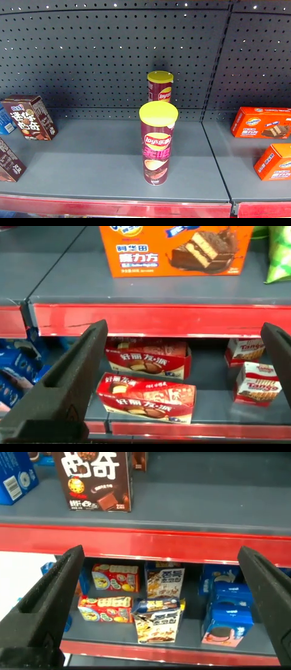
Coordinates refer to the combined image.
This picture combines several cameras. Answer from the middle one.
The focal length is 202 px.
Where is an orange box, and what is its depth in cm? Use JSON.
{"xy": [172, 247], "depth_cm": 25.1}
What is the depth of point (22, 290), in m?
0.26
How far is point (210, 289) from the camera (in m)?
0.26
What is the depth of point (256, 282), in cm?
27.0
